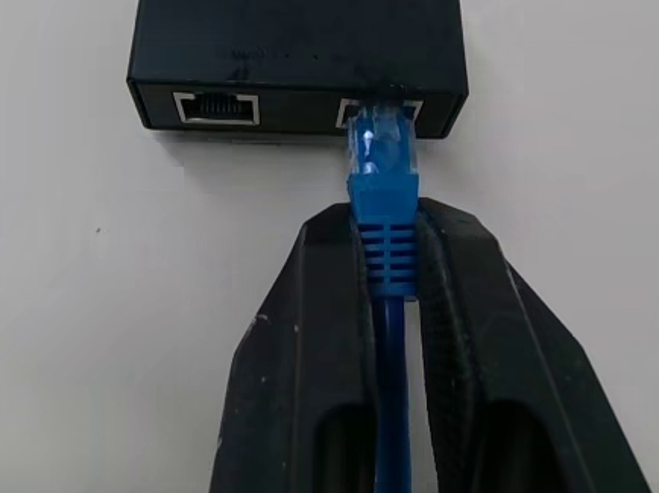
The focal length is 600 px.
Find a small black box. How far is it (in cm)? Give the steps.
Position in the image: (296, 0)
Endpoints: (139, 2), (458, 13)
Size in pixels = sqrt((458 - 139)^2 + (13 - 2)^2) = 319 px
True size: about 5.4 cm
Distance = focal length * true size / size in pixels = 600 * 5.4 / 319 = 10.2 cm
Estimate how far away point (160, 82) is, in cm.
9.3
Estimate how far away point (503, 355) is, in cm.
6.1
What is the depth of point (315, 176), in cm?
11.4
